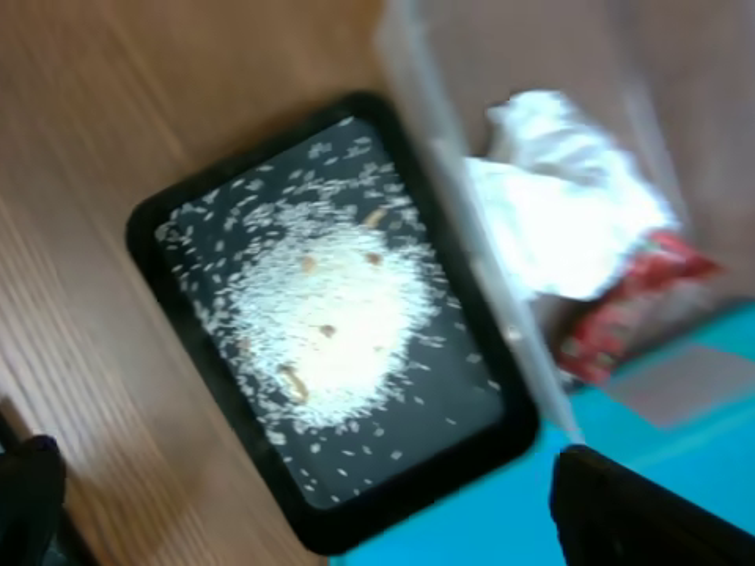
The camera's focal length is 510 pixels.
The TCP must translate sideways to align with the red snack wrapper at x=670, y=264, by 0.26 m to the right.
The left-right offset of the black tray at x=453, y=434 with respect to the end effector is 0.11 m to the right.
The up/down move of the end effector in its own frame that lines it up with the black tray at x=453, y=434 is 0.20 m down.
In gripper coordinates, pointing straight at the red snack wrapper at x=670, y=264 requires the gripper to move down.
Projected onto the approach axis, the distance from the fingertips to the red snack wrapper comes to 0.27 m.
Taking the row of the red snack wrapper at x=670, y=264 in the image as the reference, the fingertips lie below it.
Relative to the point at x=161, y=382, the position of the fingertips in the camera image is lower.
